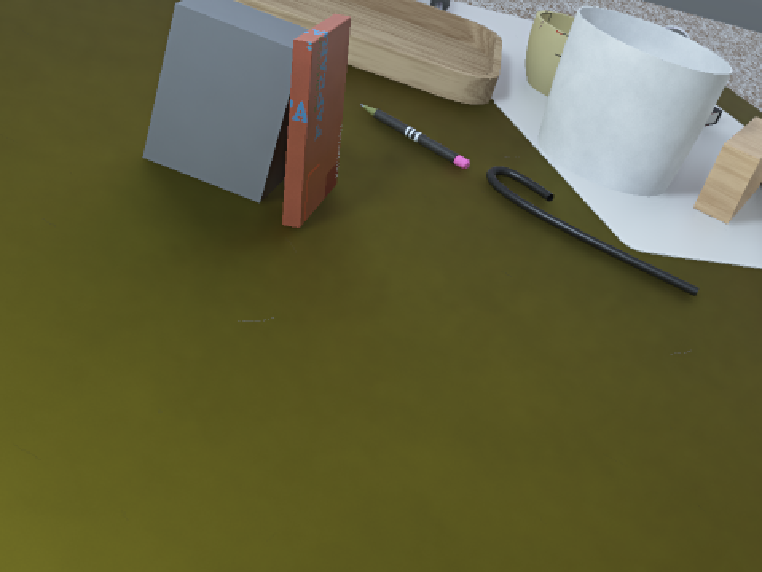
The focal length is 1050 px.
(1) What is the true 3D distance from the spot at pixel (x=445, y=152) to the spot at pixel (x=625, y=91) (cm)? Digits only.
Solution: 15.4
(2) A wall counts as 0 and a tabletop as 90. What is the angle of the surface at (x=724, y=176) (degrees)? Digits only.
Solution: 0
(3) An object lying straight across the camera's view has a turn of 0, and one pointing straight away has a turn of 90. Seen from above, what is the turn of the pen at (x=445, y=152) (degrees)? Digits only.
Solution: 38
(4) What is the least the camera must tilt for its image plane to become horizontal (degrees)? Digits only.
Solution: 62
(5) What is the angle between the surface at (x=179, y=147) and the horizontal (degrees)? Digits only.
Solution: 90
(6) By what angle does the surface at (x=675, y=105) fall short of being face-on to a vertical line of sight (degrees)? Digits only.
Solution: 88
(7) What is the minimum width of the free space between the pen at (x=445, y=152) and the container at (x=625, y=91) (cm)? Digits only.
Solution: 11.0
